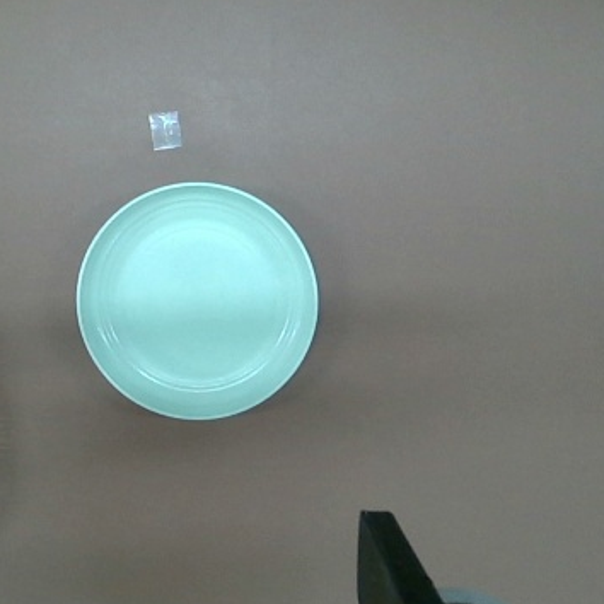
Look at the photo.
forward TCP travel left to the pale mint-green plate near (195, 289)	398 mm.
